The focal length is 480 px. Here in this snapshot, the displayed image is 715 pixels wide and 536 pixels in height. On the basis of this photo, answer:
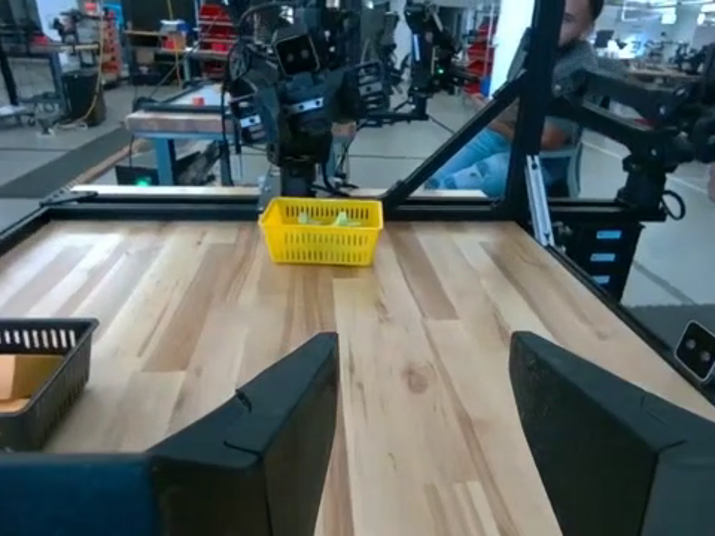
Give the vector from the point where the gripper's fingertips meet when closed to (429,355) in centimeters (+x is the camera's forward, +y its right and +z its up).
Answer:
(34.8, 5.2, -6.3)

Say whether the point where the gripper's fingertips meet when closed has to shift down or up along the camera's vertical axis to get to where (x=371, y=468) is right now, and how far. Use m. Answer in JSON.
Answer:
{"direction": "down", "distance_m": 0.119}

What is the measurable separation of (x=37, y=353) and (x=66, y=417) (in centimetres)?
6.2

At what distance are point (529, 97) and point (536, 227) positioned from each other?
0.652 ft

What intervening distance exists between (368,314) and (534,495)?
0.834 feet

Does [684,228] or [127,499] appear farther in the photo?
[684,228]

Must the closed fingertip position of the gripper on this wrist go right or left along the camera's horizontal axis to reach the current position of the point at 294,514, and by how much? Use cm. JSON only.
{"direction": "left", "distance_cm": 2.6}

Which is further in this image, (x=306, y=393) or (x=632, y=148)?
(x=632, y=148)

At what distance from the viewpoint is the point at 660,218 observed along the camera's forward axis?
81.2cm

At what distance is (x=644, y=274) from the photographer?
2690mm

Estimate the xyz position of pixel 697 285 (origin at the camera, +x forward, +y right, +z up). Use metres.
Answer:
(2.586, 1.920, -0.097)

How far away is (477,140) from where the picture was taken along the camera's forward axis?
878mm

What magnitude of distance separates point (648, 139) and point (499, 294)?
0.418 m

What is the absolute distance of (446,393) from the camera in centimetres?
40.7

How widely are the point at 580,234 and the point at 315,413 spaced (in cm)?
85.5

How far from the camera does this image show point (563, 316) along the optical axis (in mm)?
526

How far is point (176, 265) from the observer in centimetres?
62.1

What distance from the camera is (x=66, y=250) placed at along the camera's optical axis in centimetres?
64.9

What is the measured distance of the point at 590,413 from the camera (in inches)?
2.76

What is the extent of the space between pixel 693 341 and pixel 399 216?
0.469 metres

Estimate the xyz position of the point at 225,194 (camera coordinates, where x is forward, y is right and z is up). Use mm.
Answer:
(859, -229, 128)

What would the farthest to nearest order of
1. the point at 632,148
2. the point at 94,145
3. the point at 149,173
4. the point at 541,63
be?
1. the point at 94,145
2. the point at 149,173
3. the point at 632,148
4. the point at 541,63

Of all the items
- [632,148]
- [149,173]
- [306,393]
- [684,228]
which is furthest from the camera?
[684,228]

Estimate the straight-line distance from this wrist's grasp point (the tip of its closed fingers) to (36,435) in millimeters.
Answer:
332

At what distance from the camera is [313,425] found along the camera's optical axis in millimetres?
80

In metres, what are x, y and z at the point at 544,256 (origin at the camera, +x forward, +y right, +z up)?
(0.679, 0.270, 0.016)

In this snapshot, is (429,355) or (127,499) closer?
(127,499)
